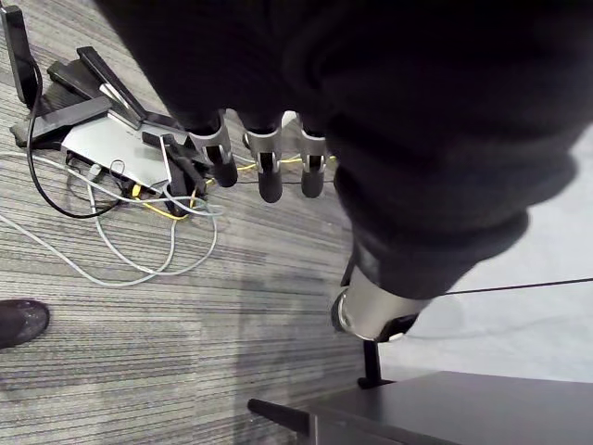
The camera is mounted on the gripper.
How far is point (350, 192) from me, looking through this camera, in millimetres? 70 millimetres
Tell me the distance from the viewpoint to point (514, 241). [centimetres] 7.2 centimetres
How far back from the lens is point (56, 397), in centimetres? 48.1 centimetres
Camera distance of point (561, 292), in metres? 0.624 metres
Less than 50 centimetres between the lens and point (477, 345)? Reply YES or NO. NO
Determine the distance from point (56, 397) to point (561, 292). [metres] 1.030 metres
